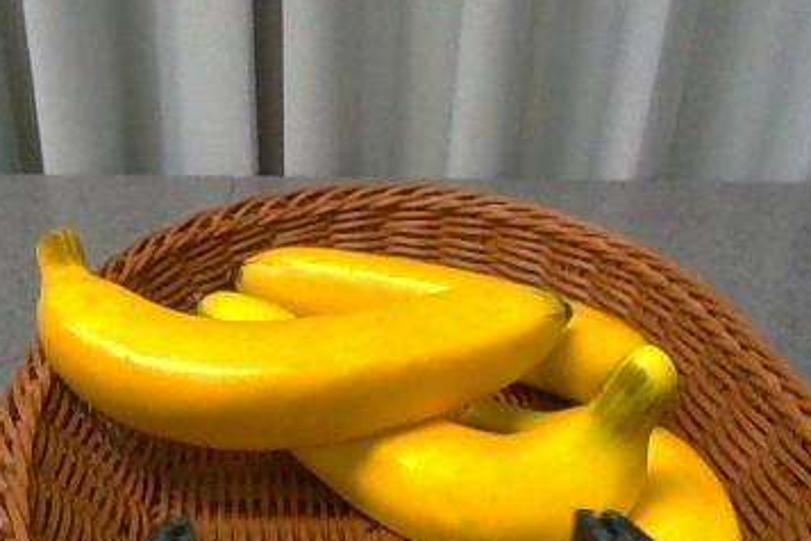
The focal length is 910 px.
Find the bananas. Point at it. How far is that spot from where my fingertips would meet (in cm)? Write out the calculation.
Where the fingertips would meet: at (351, 534), depth ≈ 10.0 cm
Bananas: at (291, 362), depth ≈ 28.6 cm
Forward = object depth − fingertip depth = 28.6 − 10.0 = 18.6 cm
Right of the fingertips ≈ -0.4 cm
Down from the fingertips ≈ -1.3 cm
Straight-line distance = √(forward² + right² + down²) = √(18.6² + (-0.4)² + (-1.3)²) = 18.6 cm
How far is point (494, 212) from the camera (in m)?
0.42
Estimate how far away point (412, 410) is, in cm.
30.2
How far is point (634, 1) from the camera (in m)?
0.58
